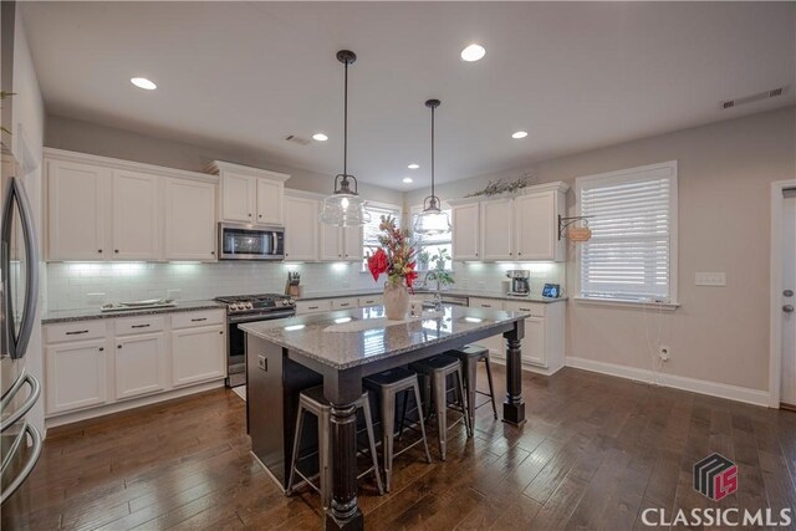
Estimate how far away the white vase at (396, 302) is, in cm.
273.4
